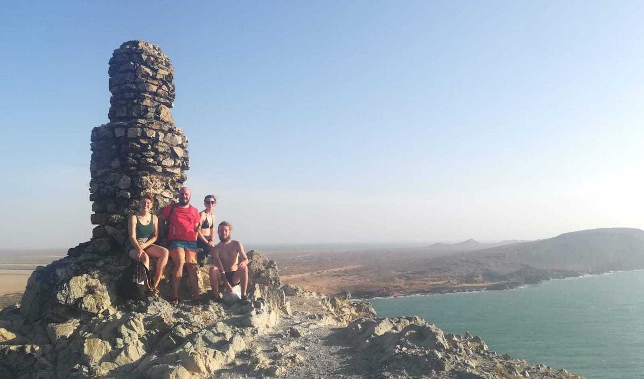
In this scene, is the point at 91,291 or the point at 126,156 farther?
the point at 126,156

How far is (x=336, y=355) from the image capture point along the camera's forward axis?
547 centimetres

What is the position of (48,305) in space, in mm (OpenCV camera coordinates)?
(-4473, 1906, 6668)

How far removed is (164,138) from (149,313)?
11.9 feet

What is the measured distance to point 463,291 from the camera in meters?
37.2

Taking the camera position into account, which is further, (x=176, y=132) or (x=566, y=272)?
(x=566, y=272)

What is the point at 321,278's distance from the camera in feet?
155

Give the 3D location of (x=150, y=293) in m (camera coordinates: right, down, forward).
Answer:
(-2.85, 1.73, 6.77)

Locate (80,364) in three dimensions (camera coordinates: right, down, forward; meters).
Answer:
(-3.04, 2.21, 5.14)

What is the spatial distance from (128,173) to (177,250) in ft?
7.36

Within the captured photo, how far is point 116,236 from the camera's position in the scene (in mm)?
7809

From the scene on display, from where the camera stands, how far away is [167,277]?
24.5 feet

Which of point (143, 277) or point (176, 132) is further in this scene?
point (176, 132)

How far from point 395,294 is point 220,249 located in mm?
30695

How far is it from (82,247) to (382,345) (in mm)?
6130

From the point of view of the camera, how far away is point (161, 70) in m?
8.55

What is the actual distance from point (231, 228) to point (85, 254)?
115 inches

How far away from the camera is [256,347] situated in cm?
539

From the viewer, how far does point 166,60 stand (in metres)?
8.75

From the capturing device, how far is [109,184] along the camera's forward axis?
7.95 meters

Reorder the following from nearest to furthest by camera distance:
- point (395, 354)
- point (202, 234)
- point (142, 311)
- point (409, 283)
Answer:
point (395, 354) < point (142, 311) < point (202, 234) < point (409, 283)

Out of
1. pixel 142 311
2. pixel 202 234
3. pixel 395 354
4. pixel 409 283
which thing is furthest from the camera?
pixel 409 283

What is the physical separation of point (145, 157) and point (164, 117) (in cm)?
97
